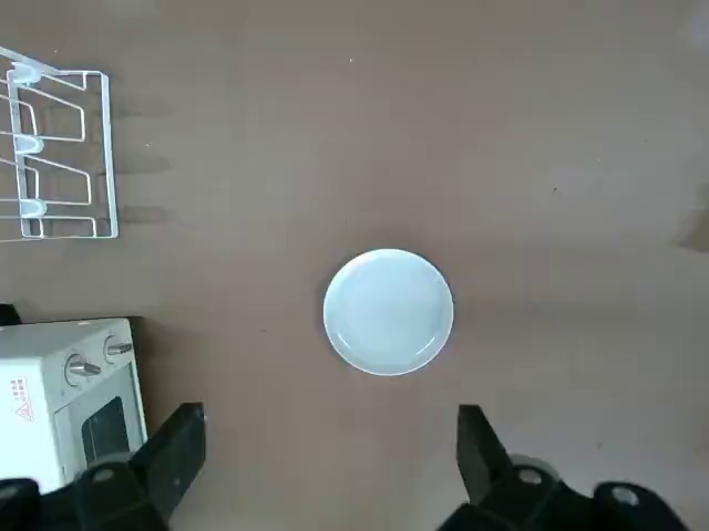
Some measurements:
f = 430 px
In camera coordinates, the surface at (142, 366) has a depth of 64.9 cm.
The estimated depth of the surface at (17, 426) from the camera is 44.8 cm.
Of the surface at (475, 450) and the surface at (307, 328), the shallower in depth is the surface at (475, 450).
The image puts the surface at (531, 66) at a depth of 57.7 cm.
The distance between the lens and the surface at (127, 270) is 62.9 cm.
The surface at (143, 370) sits 65.0 cm from the camera.
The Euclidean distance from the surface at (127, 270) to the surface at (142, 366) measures 14.8 cm.
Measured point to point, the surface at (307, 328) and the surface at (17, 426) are 34.9 cm apart.
